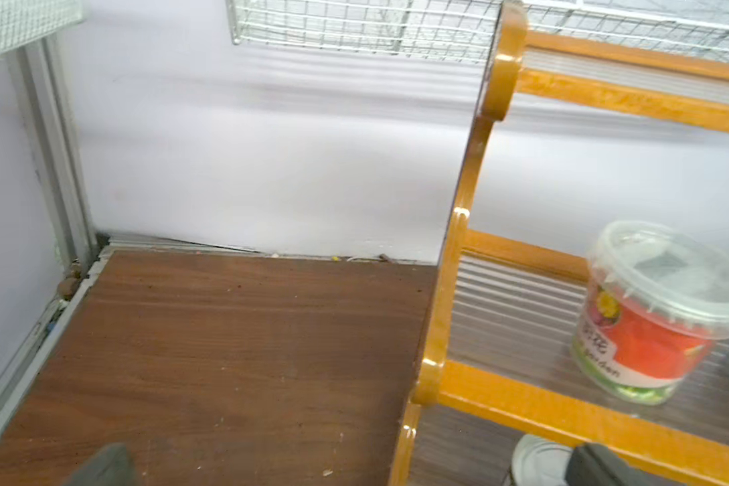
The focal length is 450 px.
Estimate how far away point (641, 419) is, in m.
0.217
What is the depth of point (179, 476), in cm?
32.7
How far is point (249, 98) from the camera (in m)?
0.488
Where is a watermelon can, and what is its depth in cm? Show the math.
Location: (672, 293)
Endpoints: (622, 397), (691, 239)
Apparent size = sqrt((691 - 622)^2 + (397 - 239)^2) = 172 px
Physical size: about 8.3 cm
Depth = focal length * physical size / apparent size = 450 * 8.3 / 172 = 21.7 cm
